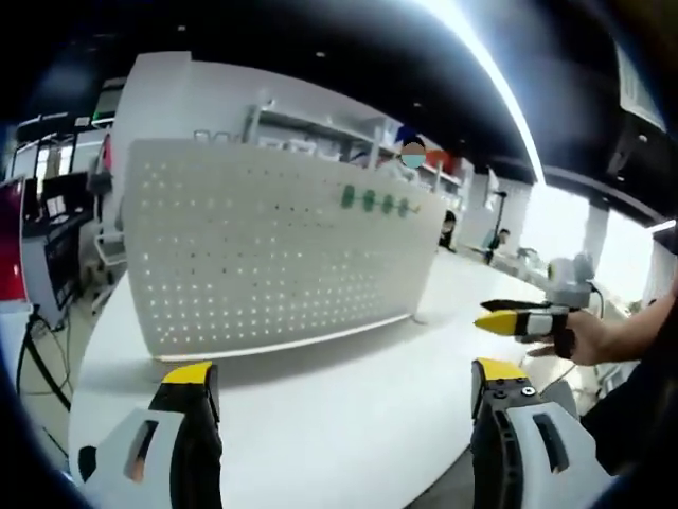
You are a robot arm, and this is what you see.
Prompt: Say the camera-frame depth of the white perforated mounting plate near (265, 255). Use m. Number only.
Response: 0.348

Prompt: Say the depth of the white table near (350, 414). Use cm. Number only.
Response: 30.7

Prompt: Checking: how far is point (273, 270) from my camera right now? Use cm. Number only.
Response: 36.6

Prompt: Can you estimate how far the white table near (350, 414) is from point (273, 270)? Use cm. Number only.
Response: 27.3

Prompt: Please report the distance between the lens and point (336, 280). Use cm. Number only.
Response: 45.0

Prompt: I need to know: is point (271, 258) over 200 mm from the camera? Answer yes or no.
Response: Yes.

